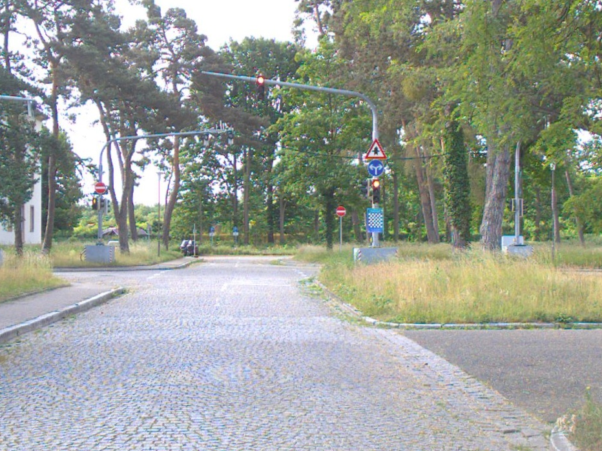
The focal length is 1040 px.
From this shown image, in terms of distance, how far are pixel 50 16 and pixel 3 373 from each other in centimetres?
5381

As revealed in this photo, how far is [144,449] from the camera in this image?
742 cm

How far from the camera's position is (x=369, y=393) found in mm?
10509

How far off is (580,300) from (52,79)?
4076cm

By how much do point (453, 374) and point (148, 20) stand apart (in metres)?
70.5

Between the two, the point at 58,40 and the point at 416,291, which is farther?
the point at 58,40

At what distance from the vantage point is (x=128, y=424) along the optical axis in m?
8.46

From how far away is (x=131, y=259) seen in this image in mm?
57899

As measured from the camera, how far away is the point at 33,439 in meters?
8.03

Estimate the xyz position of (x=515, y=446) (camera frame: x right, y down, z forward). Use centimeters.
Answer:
(165, 163, 809)

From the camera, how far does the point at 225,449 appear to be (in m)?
7.51

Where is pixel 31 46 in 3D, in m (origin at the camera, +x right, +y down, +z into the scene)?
(-14.04, -8.92, 54.07)

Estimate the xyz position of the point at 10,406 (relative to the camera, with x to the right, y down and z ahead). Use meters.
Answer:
(-2.72, 1.62, 9.68)

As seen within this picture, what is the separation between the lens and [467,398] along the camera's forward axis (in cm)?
1063

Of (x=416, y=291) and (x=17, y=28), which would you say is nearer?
(x=416, y=291)

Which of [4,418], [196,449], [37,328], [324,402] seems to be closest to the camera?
[196,449]

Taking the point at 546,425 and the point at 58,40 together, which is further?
the point at 58,40

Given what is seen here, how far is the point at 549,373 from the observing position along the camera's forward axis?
39.3 ft

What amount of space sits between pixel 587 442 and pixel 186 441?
2964 mm

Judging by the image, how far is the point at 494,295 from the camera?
20.1m

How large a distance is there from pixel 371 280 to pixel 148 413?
593 inches

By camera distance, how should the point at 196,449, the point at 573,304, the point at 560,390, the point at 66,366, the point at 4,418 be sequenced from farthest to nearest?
1. the point at 573,304
2. the point at 66,366
3. the point at 560,390
4. the point at 4,418
5. the point at 196,449

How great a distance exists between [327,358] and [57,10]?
168 feet
